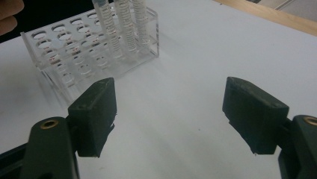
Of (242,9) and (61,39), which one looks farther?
(242,9)

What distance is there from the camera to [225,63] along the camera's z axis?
25.2 centimetres

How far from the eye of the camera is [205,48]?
0.906ft

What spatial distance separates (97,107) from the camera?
7.7cm

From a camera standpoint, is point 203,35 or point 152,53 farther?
point 203,35

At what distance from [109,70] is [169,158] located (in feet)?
0.464

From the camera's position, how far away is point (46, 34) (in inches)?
7.86

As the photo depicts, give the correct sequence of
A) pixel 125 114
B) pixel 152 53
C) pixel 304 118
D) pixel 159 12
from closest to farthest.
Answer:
1. pixel 304 118
2. pixel 125 114
3. pixel 152 53
4. pixel 159 12

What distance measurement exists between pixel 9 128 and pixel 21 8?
14.2 centimetres

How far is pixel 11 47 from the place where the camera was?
29.9cm

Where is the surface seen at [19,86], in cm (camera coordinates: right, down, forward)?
(-20.5, -0.5, 23.9)

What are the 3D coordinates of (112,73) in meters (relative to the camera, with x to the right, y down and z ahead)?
(-0.066, -0.023, 0.236)

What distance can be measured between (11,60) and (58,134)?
31.2 cm

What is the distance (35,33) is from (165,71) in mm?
173

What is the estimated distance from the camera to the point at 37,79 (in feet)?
0.806

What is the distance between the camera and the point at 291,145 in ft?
0.209

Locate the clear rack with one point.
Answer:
[67, 56]

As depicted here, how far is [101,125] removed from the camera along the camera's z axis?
81 millimetres
